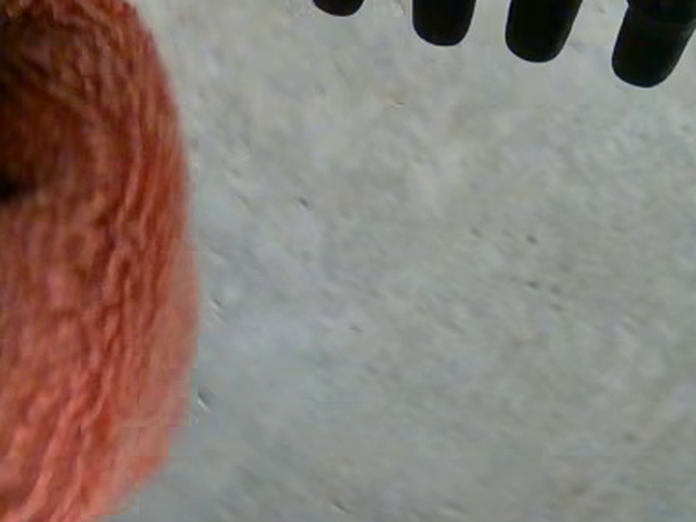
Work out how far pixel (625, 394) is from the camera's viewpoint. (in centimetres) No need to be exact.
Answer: 67 centimetres.
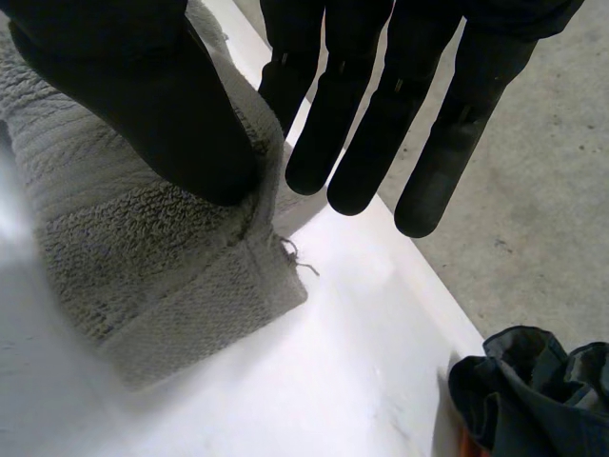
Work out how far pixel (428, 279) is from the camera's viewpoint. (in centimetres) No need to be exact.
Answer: 55 centimetres.
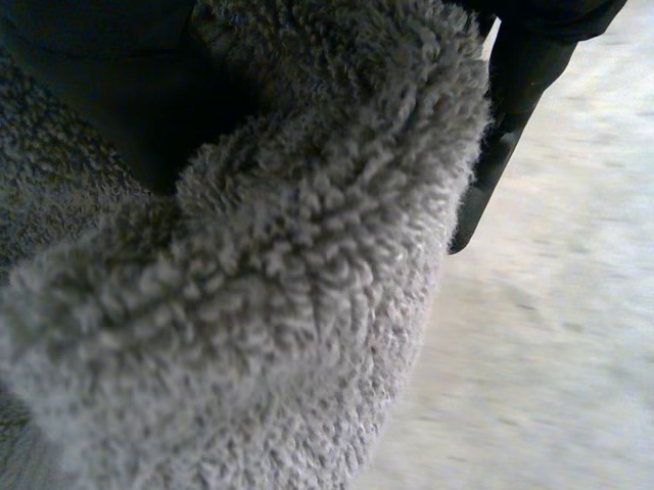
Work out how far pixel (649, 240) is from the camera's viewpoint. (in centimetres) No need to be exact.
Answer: 56 centimetres.
